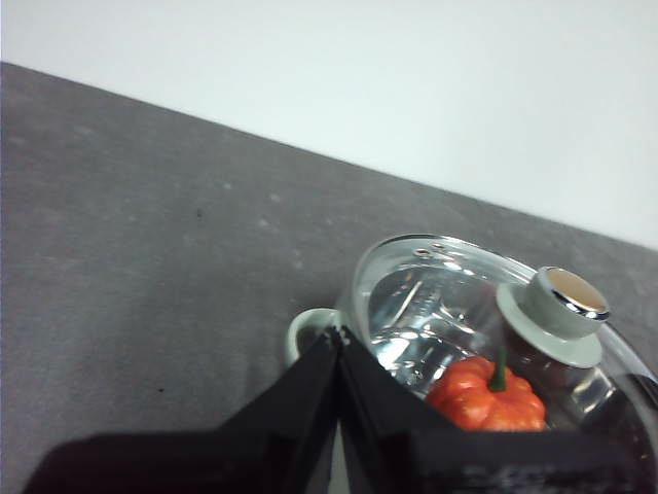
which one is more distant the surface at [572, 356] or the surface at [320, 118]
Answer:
The surface at [320, 118].
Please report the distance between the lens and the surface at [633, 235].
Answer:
Approx. 103.3 cm.
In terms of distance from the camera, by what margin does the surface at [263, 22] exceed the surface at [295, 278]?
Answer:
Approx. 18.1 cm.
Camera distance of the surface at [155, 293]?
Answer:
Approx. 41.8 cm.
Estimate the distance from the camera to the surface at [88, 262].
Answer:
Approx. 41.9 cm.
